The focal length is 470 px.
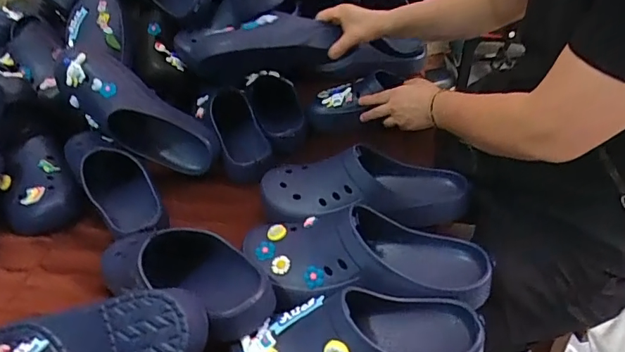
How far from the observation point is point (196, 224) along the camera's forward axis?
0.762 metres

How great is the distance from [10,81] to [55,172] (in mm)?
181

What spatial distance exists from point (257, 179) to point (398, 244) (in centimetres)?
31.1

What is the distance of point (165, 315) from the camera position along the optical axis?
0.461m

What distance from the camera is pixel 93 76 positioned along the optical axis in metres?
0.790

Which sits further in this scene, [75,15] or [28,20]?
[28,20]

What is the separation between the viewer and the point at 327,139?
2.813ft

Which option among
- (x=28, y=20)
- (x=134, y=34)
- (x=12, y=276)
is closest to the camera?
(x=12, y=276)

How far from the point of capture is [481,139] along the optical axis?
2.000 feet

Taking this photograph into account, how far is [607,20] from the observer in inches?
18.93

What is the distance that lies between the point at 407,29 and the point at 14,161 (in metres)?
0.723

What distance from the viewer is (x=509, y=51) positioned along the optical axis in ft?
6.835

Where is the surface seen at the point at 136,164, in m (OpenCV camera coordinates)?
(-0.288, -0.019, 0.776)

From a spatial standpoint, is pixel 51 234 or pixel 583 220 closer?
pixel 583 220

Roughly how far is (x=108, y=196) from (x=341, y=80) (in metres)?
0.502

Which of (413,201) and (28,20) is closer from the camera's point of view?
(413,201)

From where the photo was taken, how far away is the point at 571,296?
617 mm

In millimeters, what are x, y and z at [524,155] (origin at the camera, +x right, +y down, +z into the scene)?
(251, -24, 559)

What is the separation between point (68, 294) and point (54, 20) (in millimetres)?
774

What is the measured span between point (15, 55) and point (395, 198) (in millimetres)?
884

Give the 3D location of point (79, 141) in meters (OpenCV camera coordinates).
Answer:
(-0.397, -0.060, 0.807)

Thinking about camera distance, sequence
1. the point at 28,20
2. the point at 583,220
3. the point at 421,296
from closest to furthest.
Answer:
the point at 421,296, the point at 583,220, the point at 28,20

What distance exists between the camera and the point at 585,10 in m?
0.478
